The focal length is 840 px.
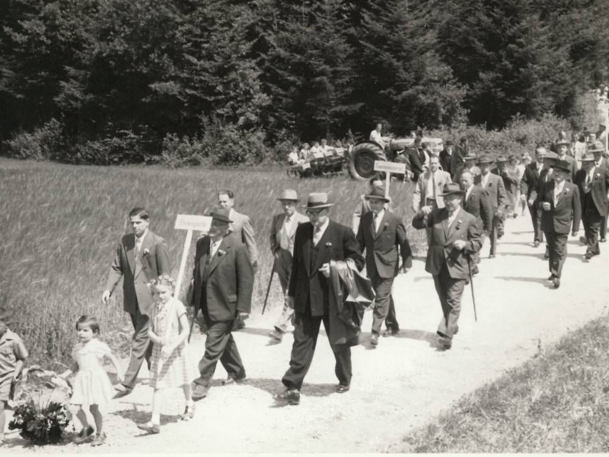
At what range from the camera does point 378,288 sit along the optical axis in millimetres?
10330

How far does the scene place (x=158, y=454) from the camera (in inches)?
263

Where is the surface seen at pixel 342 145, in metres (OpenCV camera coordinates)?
(1.62, -3.51, 35.56)

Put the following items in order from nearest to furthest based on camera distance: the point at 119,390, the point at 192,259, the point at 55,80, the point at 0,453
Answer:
the point at 0,453, the point at 119,390, the point at 192,259, the point at 55,80

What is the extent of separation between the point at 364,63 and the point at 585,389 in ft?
98.3

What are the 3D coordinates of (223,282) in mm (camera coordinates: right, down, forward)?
(-824, 553, 8524)

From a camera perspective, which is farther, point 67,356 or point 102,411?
point 67,356

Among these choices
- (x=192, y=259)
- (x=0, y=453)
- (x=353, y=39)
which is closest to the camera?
(x=0, y=453)

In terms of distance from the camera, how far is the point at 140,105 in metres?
40.9

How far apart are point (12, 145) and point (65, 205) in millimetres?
29916

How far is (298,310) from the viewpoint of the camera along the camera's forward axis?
8.48 meters

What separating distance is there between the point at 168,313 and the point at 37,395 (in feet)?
6.98

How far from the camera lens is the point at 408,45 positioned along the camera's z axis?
1393 inches

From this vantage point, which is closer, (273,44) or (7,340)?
(7,340)

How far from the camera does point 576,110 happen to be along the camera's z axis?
43.6 metres

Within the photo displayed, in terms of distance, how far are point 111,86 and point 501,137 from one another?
2082cm

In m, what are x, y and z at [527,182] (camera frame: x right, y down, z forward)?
(4.51, -0.94, 16.95)

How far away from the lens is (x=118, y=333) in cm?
1049

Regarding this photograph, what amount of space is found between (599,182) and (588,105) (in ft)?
105

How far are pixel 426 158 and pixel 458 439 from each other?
13.3 meters

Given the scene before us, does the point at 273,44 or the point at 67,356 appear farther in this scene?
the point at 273,44

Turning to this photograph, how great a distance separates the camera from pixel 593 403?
26.4ft

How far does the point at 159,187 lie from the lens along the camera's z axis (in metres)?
24.2
